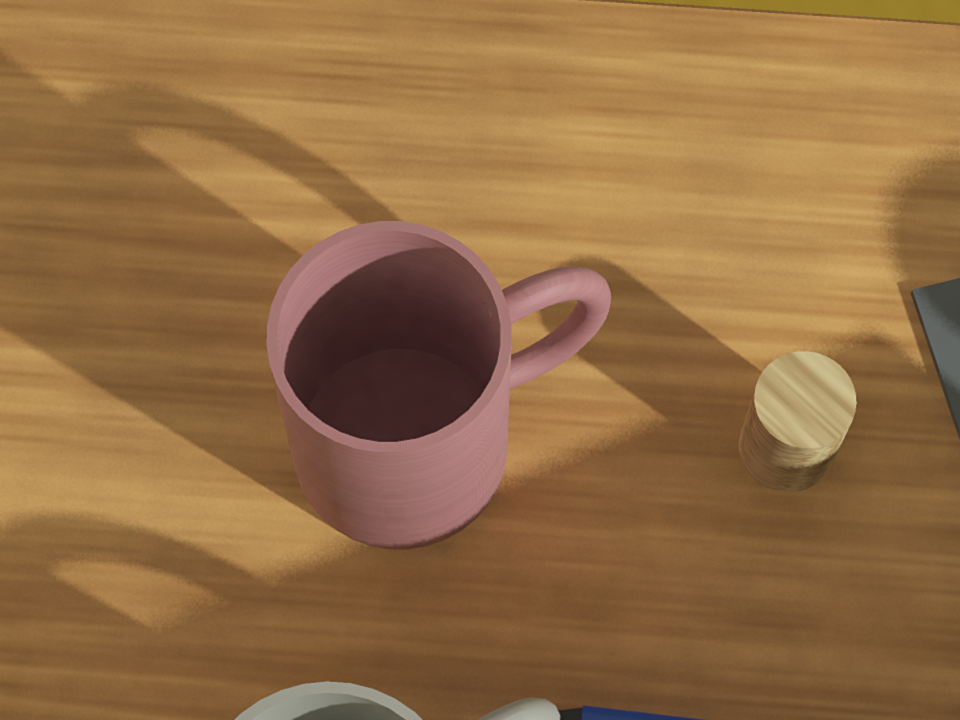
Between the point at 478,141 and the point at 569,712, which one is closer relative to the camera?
the point at 569,712

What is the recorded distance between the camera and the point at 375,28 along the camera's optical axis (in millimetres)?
862

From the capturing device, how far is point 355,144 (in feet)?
2.79

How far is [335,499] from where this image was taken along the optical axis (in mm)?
768

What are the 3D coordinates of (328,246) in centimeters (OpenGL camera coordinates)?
(-4.3, 3.2, -72.3)

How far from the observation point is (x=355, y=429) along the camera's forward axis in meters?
0.81

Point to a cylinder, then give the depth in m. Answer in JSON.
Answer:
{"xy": [796, 421], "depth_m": 0.767}

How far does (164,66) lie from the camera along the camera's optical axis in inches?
33.77

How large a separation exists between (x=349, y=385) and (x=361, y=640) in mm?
82

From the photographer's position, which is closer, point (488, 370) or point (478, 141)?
point (488, 370)

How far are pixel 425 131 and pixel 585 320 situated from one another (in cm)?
11.2

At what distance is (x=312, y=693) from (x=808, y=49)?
1.003 feet

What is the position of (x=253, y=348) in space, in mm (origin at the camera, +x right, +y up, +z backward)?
(-73, 4, -826)

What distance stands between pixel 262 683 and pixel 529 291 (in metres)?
0.16

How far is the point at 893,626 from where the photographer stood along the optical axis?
0.80 m

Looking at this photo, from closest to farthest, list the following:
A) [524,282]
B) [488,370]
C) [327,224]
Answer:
[524,282] → [488,370] → [327,224]

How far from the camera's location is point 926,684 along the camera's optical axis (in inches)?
31.16

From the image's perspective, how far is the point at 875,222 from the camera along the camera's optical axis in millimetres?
840
